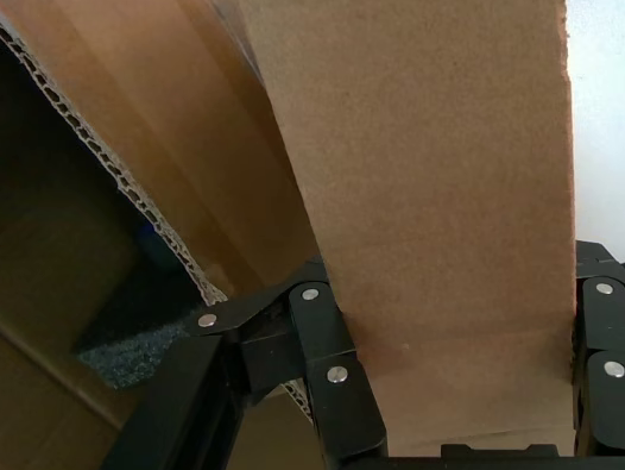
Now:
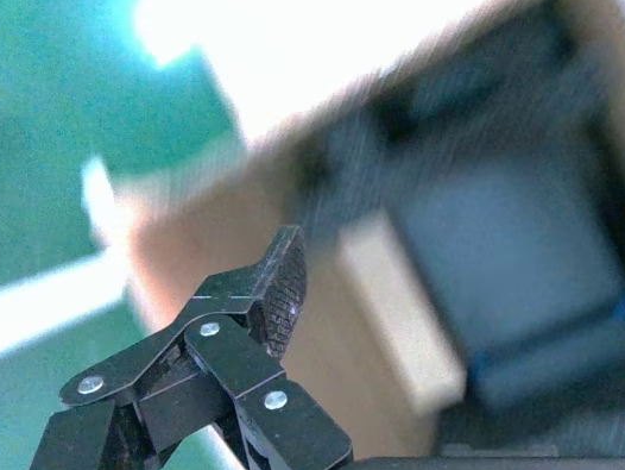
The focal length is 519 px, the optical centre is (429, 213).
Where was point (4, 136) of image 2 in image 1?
out of view
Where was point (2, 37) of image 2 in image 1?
out of view
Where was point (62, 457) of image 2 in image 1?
on the gripper
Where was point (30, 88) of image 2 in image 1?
out of view
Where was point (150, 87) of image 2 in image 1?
out of view
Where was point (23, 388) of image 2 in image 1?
out of view
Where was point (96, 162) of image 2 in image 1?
out of view
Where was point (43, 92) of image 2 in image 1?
out of view
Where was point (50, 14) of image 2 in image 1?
out of view
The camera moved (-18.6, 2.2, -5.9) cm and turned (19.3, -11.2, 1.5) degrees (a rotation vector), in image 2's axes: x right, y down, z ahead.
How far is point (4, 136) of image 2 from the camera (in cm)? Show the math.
Same point in image 1: out of view, so can't triangulate
Estimated depth ≈ 48.2 cm
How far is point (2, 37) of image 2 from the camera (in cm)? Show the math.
Same point in image 1: out of view, so can't triangulate
Estimated depth ≈ 46.5 cm
